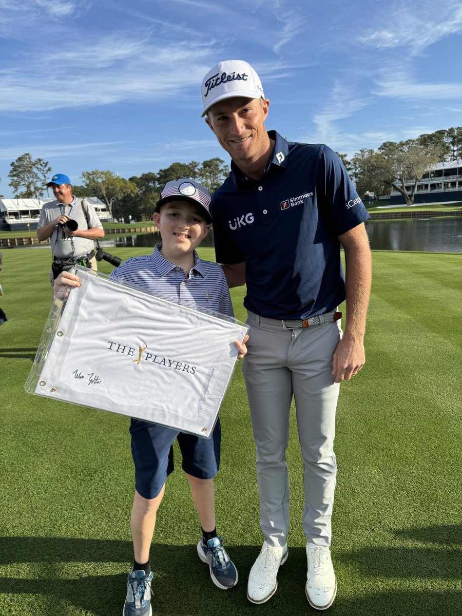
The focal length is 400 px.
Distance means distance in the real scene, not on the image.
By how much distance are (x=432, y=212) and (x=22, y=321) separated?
195 feet

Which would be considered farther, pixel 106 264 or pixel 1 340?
pixel 106 264

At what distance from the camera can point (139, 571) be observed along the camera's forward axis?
2.05 meters

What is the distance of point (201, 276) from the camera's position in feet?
6.64

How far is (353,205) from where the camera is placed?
6.46 ft

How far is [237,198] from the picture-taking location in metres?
2.07

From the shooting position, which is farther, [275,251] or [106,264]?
[106,264]

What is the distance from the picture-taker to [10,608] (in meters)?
1.99

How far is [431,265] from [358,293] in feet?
34.9

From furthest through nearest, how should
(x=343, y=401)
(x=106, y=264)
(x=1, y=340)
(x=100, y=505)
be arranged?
(x=106, y=264)
(x=1, y=340)
(x=343, y=401)
(x=100, y=505)

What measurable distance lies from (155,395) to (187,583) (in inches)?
43.8

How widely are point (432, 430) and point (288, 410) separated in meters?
1.73

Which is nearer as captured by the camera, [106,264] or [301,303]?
[301,303]

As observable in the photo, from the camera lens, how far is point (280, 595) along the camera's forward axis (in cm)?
206

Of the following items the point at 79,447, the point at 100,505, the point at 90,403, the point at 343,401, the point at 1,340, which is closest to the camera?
the point at 90,403

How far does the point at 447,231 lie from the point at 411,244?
913 centimetres

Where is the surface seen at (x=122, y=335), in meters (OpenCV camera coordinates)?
(-0.48, 0.12, 1.79)

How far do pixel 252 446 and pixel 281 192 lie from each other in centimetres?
212

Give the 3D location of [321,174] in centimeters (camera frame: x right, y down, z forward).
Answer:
(44, -65, 196)

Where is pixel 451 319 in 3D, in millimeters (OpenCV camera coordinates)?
(3430, 179, 6234)

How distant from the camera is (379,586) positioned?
79.4 inches

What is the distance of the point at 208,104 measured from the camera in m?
1.92

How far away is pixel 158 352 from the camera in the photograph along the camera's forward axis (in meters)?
1.82
